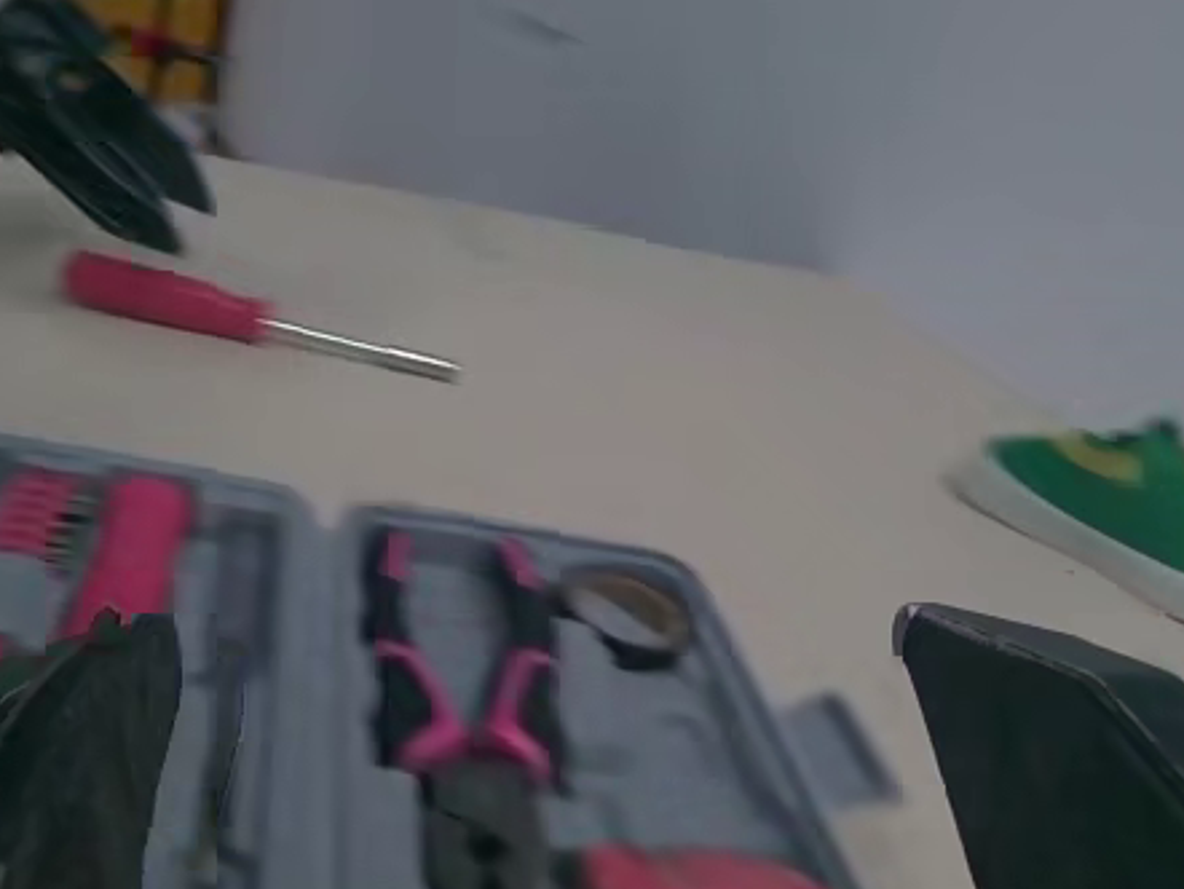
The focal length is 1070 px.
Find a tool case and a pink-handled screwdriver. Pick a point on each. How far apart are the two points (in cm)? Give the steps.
Tool case: pixel (679, 756), depth ≈ 28.6 cm
Pink-handled screwdriver: pixel (108, 285), depth ≈ 44.2 cm
Difference across the image ≈ 26.5 cm
Depth difference = 44.2 - 28.6 = 15.6 cm
Straight-line distance = sqrt(difference across the image^2 + depth difference^2) = sqrt(26.5^2 + 15.6^2) = 30.8 cm
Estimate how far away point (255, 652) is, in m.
0.270
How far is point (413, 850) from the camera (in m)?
0.228
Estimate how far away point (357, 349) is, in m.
0.485
